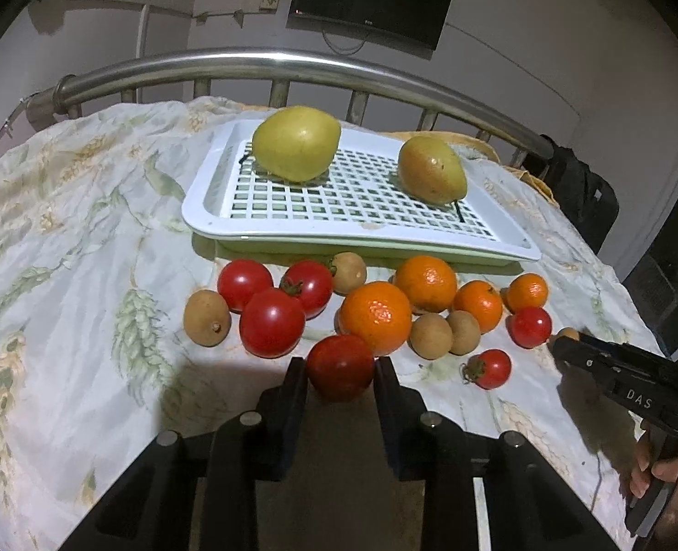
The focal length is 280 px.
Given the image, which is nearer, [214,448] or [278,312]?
[214,448]

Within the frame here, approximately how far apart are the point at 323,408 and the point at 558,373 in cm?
19.1

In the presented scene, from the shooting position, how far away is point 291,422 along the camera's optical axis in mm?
77

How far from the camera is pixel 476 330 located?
6.10 inches

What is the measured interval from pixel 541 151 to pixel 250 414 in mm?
769

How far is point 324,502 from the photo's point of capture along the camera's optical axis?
84 mm

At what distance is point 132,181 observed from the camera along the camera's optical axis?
8.31 inches

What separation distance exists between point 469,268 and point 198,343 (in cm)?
21.7

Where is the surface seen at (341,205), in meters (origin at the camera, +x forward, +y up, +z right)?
(0.237, 0.060, 0.002)

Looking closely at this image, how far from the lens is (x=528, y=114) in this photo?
135.9 cm

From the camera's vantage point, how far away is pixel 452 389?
0.138 meters

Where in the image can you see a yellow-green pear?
[297, 141]

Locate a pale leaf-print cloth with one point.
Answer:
(68, 232)

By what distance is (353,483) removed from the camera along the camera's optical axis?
0.304 ft

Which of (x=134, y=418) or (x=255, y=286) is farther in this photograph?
(x=255, y=286)

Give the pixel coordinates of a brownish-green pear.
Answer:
[430, 169]

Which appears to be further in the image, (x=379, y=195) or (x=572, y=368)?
(x=379, y=195)

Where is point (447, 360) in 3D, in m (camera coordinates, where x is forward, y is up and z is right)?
(0.152, -0.049, 0.064)

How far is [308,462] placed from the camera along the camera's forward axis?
96mm

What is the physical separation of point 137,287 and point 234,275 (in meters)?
0.065
